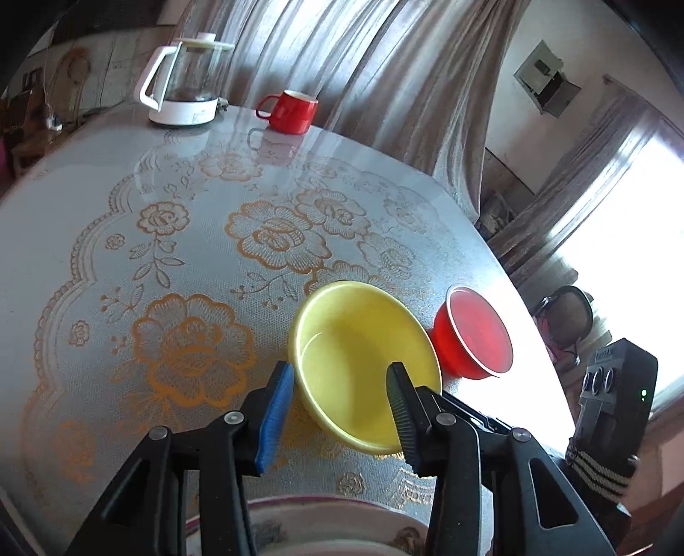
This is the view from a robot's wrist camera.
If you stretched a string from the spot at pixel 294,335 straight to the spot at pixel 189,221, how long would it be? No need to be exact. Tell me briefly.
Roughly 7 inches in a straight line.
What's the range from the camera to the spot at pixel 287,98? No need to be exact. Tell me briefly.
The camera is 16 inches from the spot at pixel 287,98.
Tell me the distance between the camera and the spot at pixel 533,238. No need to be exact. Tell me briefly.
Approximately 70 inches.
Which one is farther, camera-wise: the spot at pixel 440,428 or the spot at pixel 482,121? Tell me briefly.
The farther one is the spot at pixel 482,121.
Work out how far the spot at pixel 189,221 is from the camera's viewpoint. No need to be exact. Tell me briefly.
The camera is 9 inches from the spot at pixel 189,221.
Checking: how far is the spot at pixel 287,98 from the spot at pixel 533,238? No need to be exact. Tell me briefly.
About 89 inches.
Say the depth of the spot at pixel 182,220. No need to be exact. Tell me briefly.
Roughly 9 inches.
